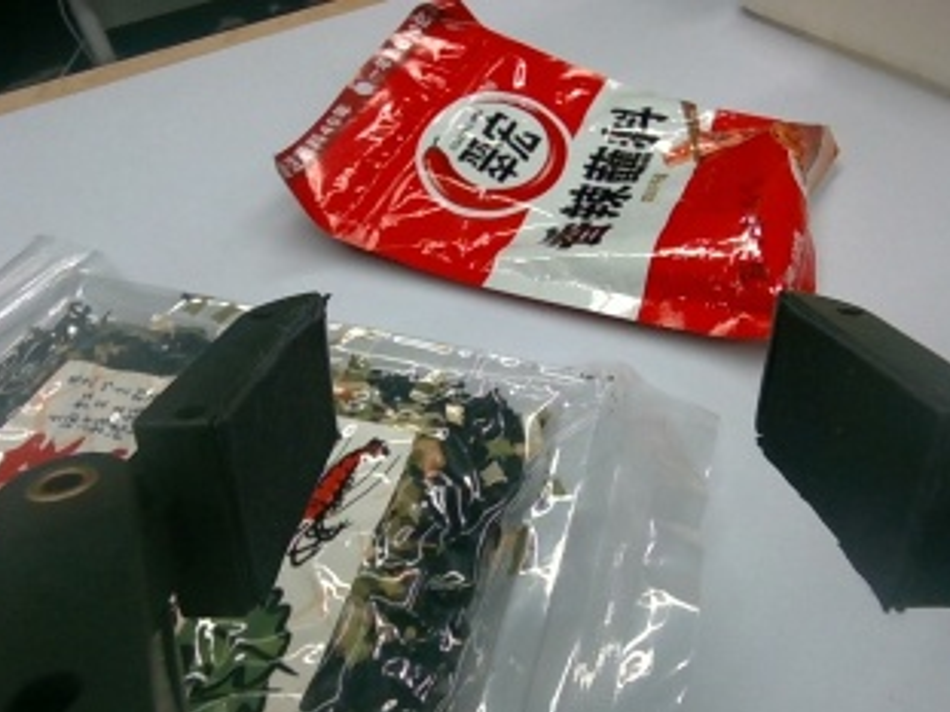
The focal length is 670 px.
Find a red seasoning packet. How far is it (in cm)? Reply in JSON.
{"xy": [545, 184], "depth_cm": 28.6}
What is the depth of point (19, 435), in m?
0.192
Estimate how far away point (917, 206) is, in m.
0.284
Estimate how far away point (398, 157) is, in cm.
28.2
